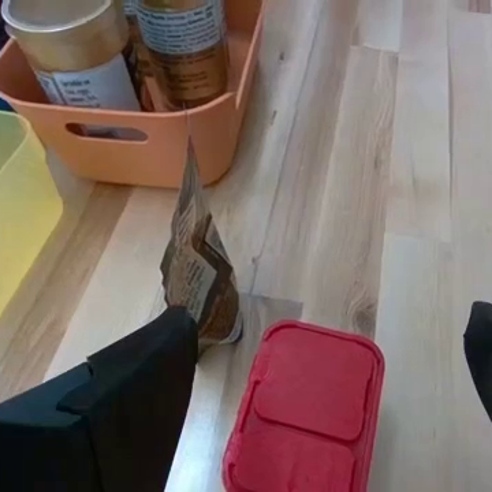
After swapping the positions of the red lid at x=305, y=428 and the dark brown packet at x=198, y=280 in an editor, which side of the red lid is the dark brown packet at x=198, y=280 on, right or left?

right

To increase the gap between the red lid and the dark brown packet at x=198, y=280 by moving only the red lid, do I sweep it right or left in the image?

right

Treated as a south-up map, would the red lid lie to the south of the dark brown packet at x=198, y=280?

no

